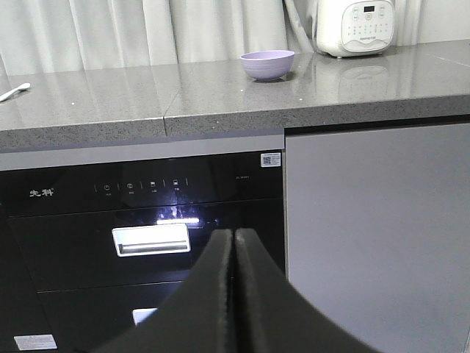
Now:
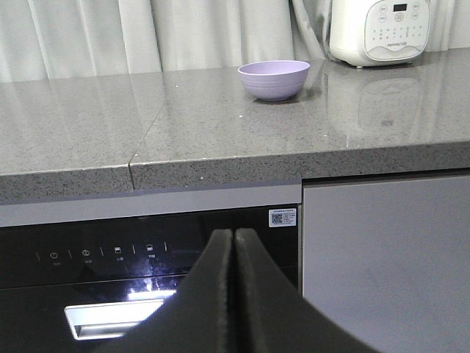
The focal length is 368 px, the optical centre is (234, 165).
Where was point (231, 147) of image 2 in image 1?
[234, 107]
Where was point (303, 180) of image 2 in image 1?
[285, 130]
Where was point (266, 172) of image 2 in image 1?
[258, 123]
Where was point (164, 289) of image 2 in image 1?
[185, 216]
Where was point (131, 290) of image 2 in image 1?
[161, 215]
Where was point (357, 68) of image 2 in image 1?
[337, 58]
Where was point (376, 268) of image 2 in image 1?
[340, 199]
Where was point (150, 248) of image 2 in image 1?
[176, 182]
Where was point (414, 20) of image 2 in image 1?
[381, 19]
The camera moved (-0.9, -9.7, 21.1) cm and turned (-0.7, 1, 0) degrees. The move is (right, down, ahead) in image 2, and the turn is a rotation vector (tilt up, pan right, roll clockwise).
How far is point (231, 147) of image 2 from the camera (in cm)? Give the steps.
Same point in image 1: (234, 107)
Lens distortion: small
Corrected for the turn = (234, 107) rotated by (0.7, -1, 0) degrees = (228, 102)
Shift in y = 102 - 147 = -45 px
Pixels from centre = 102 - 165 = -63 px
Depth = (focal length × move down - pixels from centre × move ahead) / shift = (368 × (-9.7) - (-63) × 21.1) / (-45) = (-3569.6 - (-1329.3)) / (-45) = -2240.3 / (-45) = 49.8 cm
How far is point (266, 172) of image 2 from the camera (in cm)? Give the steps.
Same point in image 1: (258, 123)
Lens distortion: small
Corrected for the turn = (258, 123) rotated by (0.7, -1, 0) degrees = (252, 118)
Shift in y = 118 - 172 = -54 px
Pixels from centre = 118 - 165 = -47 px
Depth = (focal length × move down - pixels from centre × move ahead) / shift = (368 × (-9.7) - (-47) × 21.1) / (-54) = (-3569.6 - (-991.7)) / (-54) = -2577.9 / (-54) = 47.7 cm
